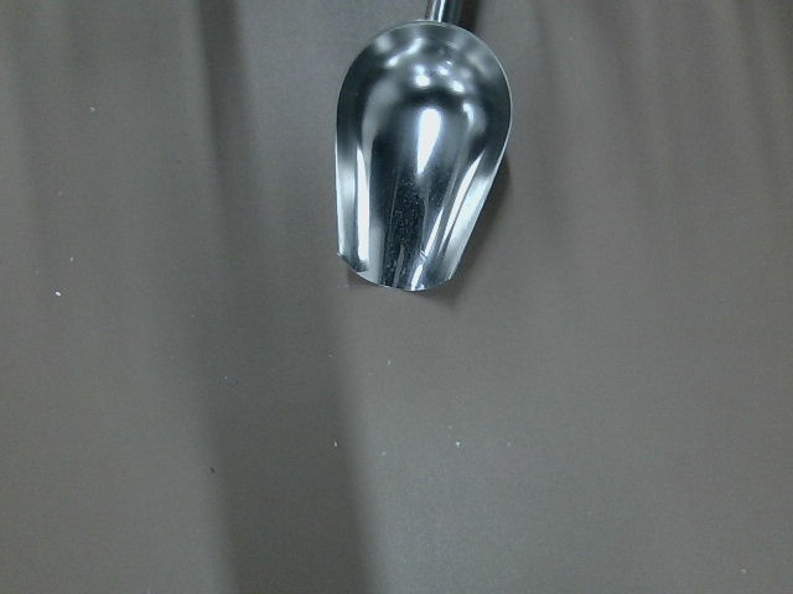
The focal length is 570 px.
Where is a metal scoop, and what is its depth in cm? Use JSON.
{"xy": [425, 102], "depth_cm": 32.5}
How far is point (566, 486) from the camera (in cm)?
34.6
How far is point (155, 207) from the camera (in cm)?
35.6
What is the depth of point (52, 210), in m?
0.36
